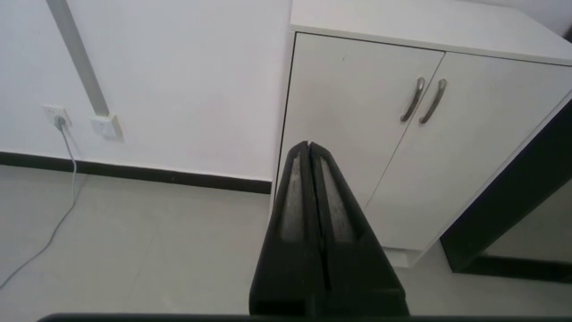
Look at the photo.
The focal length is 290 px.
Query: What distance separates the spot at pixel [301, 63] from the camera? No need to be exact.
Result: 46 cm
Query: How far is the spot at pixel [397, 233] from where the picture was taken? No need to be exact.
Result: 83 cm
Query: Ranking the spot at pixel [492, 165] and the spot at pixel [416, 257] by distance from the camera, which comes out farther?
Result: the spot at pixel [416, 257]
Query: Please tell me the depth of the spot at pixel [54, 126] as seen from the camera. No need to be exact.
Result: 96 cm
